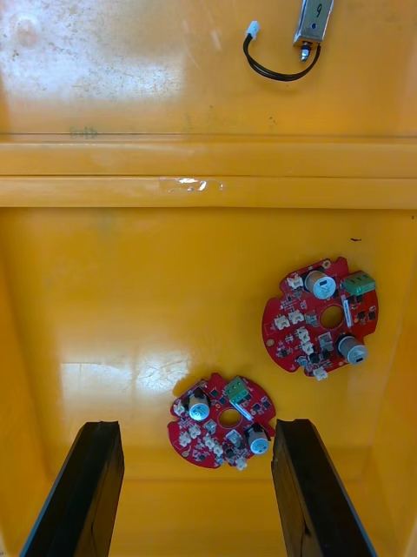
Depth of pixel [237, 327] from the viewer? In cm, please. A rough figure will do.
27 centimetres
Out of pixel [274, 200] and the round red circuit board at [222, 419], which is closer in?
pixel [274, 200]
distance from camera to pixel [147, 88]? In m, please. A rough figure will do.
0.21 metres
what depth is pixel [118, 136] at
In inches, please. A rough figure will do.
9 inches
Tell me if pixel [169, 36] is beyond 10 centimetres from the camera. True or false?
true
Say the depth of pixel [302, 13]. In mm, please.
183 millimetres
